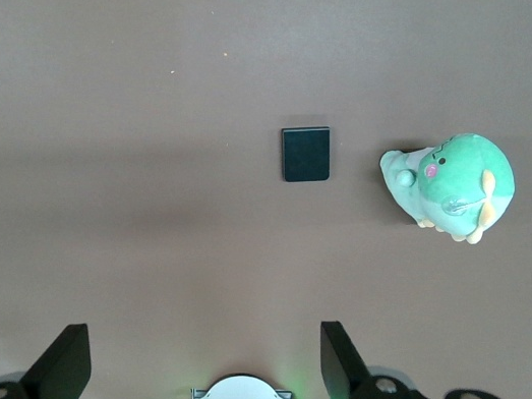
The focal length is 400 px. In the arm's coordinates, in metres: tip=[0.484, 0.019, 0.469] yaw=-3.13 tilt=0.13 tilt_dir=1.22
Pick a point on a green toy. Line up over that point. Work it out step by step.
Green toy: pixel (454, 185)
Where the gripper would land: (235, 153)
Error right in the picture ≈ 0.260 m
Error up in the picture ≈ -0.013 m
Picture right, in the arm's axes = (cos(yaw), sin(yaw)) = (cos(-3.13), sin(-3.13)) = (-1.000, -0.012)
Picture up, in the arm's axes = (-sin(yaw), cos(yaw)) = (0.012, -1.000)
Move = error right * picture right + error up * picture up = 0.260 * (-1.000, -0.012) + (-0.013) * (0.012, -1.000) = (-0.260, 0.010) m
Target = tip + move = (0.484, 0.019) + (-0.260, 0.010) = (0.224, 0.029) m
Length of the move = sqrt((-0.260)^2 + 0.010^2) = 0.260 m
Lined up before moving (within 0.02 m)? 0.260 >= 0.02, so no
